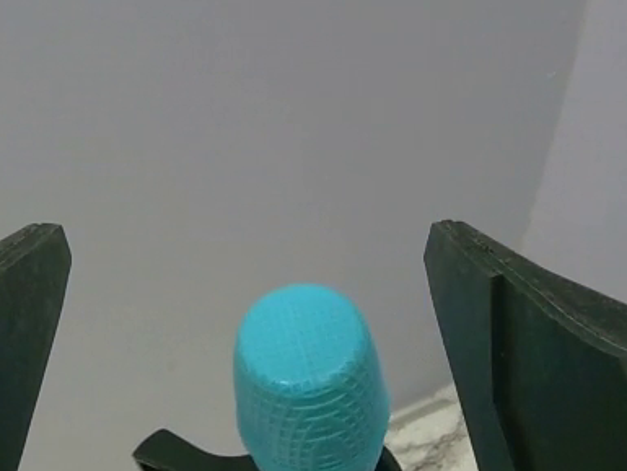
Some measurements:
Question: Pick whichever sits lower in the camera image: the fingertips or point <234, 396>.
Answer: Point <234, 396>.

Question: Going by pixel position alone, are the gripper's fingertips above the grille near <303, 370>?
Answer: Yes.

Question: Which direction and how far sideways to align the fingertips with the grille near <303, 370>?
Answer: Right: 0.6 in.

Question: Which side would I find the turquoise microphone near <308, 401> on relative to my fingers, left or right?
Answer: Right.

